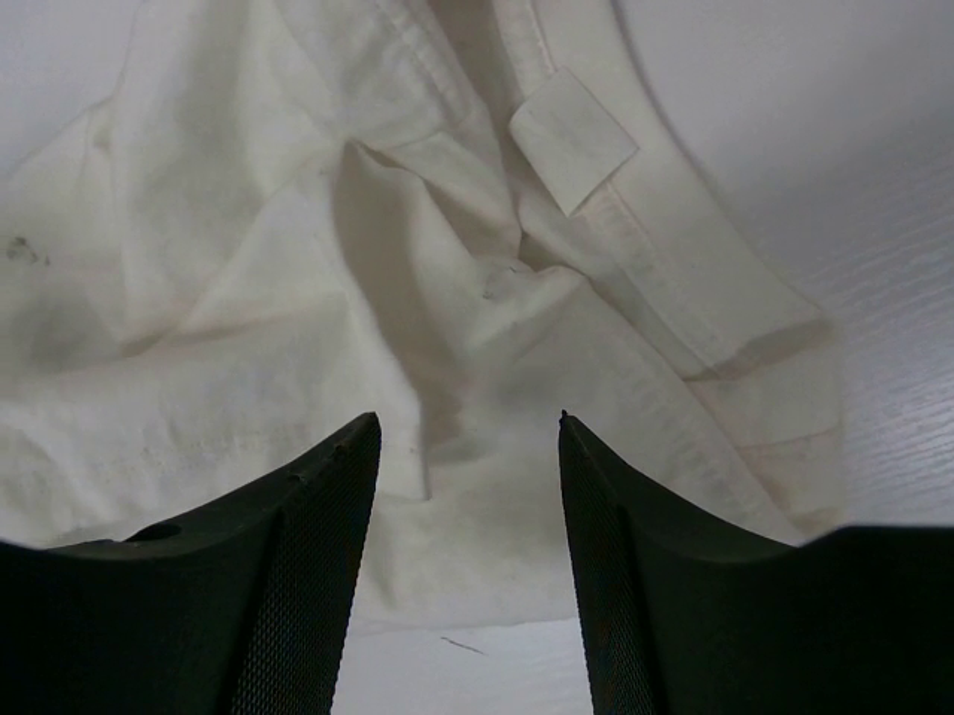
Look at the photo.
Name the horizontal side of the small sewn-in label, as seen in the picture, where the gripper is.
A. right
B. left
B
Is the cloth at pixel 300,231 located right or left of the gripper in the camera view?
A. right
B. left
B
